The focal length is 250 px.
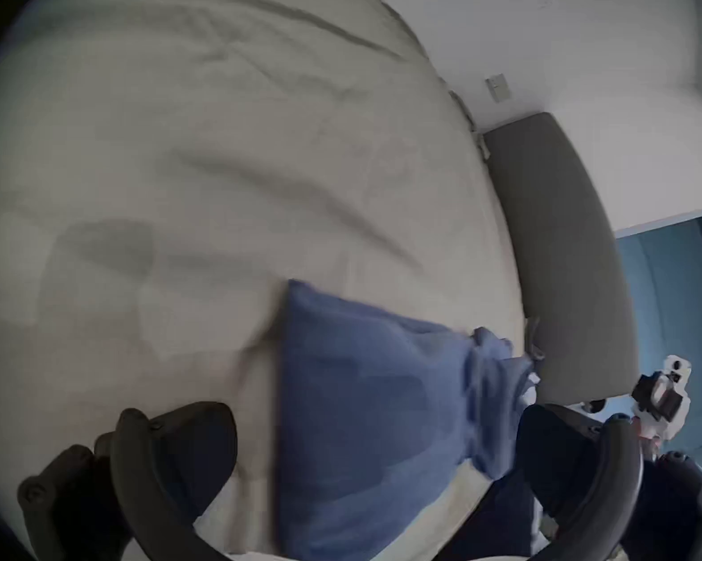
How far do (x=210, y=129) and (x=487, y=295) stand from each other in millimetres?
481

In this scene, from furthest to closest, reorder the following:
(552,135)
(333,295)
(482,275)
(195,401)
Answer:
(552,135) > (482,275) > (333,295) > (195,401)

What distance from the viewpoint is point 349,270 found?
0.498ft

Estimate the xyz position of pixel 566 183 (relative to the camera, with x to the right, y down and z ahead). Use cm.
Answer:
(97.6, -46.2, 82.3)

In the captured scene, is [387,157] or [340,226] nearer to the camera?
[340,226]

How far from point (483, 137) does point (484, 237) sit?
1096 millimetres

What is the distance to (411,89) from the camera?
0.374 m

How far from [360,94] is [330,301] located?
22.3cm

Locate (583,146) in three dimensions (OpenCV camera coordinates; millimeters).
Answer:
(1186, -726, 809)

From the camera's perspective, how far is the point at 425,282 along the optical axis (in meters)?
0.231

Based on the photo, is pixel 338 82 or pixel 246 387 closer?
pixel 246 387

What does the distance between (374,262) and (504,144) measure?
144.4cm

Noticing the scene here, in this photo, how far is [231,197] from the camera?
101 millimetres

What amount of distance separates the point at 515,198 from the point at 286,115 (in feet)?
4.030

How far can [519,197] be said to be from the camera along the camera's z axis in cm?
98.4

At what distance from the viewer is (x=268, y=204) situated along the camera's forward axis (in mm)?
116

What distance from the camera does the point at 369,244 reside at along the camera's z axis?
0.174 meters

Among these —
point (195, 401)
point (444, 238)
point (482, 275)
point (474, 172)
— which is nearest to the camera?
point (195, 401)

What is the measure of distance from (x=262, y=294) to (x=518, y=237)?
1169 mm

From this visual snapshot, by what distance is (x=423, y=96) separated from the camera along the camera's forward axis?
43.5 cm

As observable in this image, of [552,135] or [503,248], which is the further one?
[552,135]

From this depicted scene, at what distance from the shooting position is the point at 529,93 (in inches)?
34.89

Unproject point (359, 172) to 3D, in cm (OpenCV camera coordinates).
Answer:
(0.5, -8.2, 18.3)
